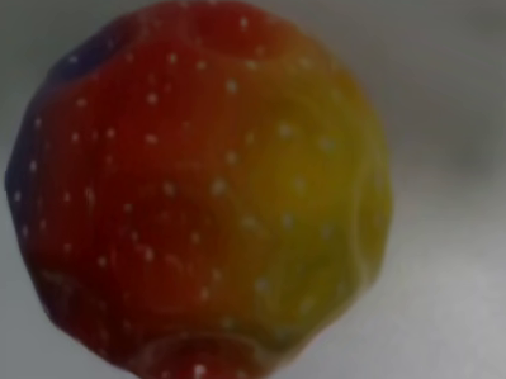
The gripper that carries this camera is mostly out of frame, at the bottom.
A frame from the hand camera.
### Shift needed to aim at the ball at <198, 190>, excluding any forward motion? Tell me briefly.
Move the gripper 1 cm left and 3 cm up.

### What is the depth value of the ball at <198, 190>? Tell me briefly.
It's about 10 cm away.

